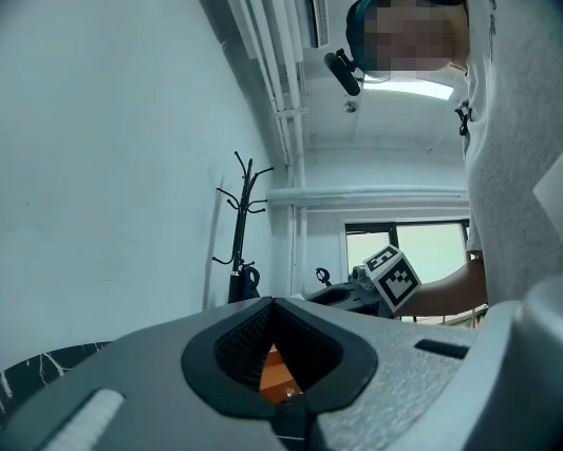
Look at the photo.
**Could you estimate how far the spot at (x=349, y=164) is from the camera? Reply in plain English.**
That's 2.51 metres.

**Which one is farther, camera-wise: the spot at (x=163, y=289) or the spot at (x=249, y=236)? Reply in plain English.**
I'd go with the spot at (x=249, y=236).

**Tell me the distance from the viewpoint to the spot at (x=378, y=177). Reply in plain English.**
About 2.33 metres from the camera.

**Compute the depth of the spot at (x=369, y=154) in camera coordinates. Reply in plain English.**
I'd estimate 2.51 metres.

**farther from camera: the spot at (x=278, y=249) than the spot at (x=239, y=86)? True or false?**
true

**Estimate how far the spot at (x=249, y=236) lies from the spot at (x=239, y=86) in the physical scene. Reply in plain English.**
1.56 metres or so.

